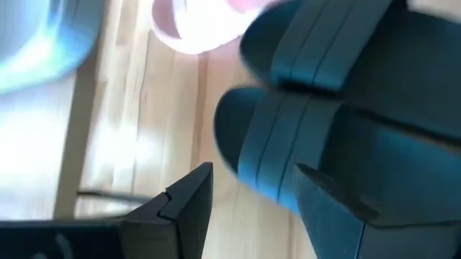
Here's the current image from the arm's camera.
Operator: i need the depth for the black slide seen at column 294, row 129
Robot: ~16.8 centimetres
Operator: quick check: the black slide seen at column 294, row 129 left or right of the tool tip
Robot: right
